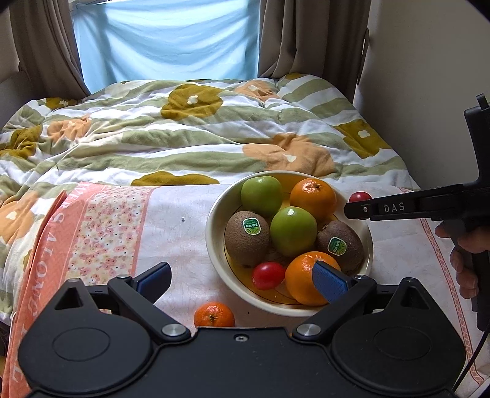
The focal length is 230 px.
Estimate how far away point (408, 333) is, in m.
0.049
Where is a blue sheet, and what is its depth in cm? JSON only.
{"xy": [130, 39], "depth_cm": 98.1}
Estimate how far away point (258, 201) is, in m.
0.274
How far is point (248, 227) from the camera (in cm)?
24.3
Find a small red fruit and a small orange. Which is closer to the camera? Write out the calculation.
Small red fruit: pixel (268, 275), depth ≈ 22.4 cm
Small orange: pixel (216, 314), depth ≈ 19.8 cm
Comparison: 19.8 < 22.4
Closer to the camera: small orange
